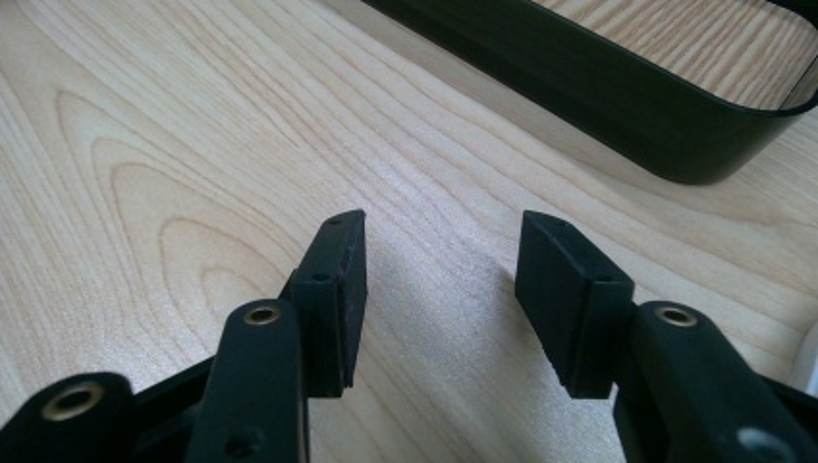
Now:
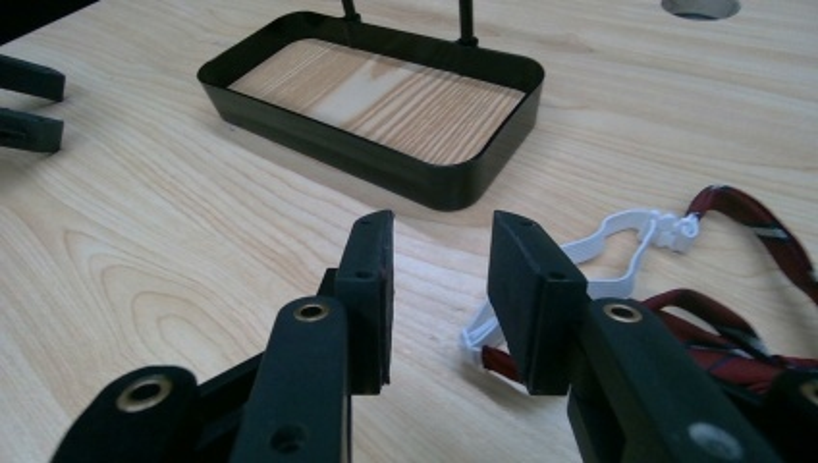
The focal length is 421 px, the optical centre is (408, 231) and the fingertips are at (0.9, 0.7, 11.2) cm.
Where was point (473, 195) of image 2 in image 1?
[725, 169]
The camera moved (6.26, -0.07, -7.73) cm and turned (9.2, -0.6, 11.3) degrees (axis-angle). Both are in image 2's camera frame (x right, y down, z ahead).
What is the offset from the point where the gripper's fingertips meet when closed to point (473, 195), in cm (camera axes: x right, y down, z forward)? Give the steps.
Same point in image 1: (725, 169)
Lens distortion: small
Without the rotation = (725, 169) rotated by (-9.2, 0.6, -11.3) degrees = (713, 176)
Disparity in x = 713 - 473 = 240 px
Pixels from centre = 713 - 408 = 305 px
Depth = (focal length * move right - pixels from centre * move ahead) / disparity = (421 * 6.26 - 305 * (-7.73)) / 240 = (2635.46 - (-2357.65)) / 240 = 4993.11 / 240 = 20.8 cm
Right of the camera = (x - centre x) * depth / focal length = (473 - 408) * 20.8 / 421 = 3.2 cm
Down from the camera = (y - centre y) * depth / focal length = (195 - 231) * 20.8 / 421 = -1.8 cm
From the fingertips = (right, down, depth) - fingertips = (3.2, -1.8, 20.8) - (0.9, 0.7, 11.2) = (2.3, -2.5, 9.6) cm
Between the fingers? no
